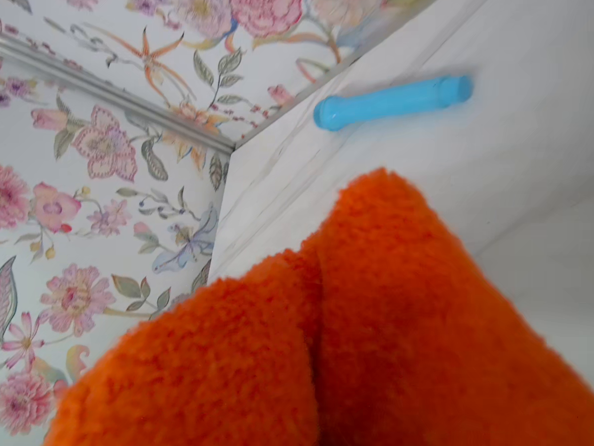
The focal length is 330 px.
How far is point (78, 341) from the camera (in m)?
0.78
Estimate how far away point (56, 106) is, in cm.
77.2
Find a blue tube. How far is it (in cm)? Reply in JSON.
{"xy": [430, 95], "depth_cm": 36.4}
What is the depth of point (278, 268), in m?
0.08
